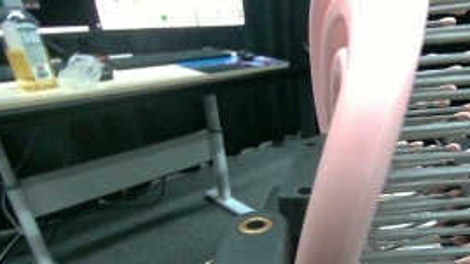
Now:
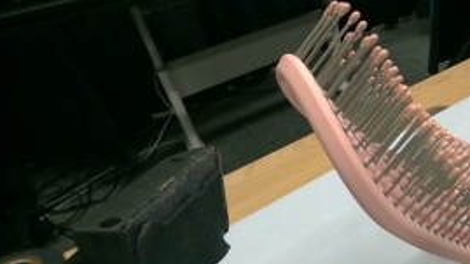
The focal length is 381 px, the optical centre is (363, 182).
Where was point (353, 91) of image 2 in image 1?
moved
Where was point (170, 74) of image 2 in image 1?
[24, 192]
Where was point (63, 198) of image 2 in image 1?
out of view
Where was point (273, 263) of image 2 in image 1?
out of view
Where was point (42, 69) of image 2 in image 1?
out of view
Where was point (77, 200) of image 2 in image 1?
out of view
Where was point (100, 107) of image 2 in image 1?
out of view
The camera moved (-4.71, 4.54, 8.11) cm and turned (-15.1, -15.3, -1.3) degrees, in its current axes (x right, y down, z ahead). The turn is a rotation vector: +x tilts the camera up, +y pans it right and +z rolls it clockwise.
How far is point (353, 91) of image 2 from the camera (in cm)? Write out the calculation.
In image 1: it moved, so can't triangulate
Depth by eye ~ 10.4 cm
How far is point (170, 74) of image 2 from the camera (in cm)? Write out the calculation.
In image 1: (24, 192)
Lens distortion: small
Corrected for the turn = (24, 192) rotated by (15.1, 15.3, 1.3) degrees = (169, 91)
Parallax in y = 91 - 74 = 17 px
Pixels from centre = 91 - 182 = -91 px
Depth = (focal length * move down - pixels from centre * move ahead) / parallax = (381 * 4.54 - (-91) * 8.11) / 17 = (1729.74 - (-738.01)) / 17 = 2467.75 / 17 = 145.2 cm
